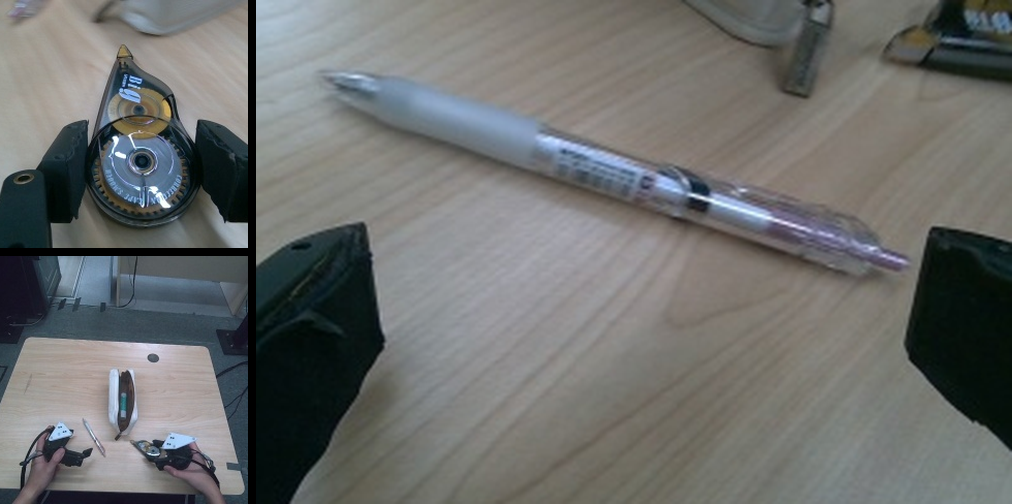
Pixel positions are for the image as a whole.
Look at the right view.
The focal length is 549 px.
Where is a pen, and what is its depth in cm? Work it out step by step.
Location: (608, 170)
Endpoints: (323, 74), (907, 263)
Apparent size = √((907 − 323)² + (263 − 74)²) = 614 px
Physical size ≈ 15.0 cm
Depth = focal length × physical size / apparent size = 549 × 15.0 / 614 = 13.4 cm
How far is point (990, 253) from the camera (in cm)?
7.3
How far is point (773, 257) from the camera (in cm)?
13.7
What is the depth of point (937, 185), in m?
0.162
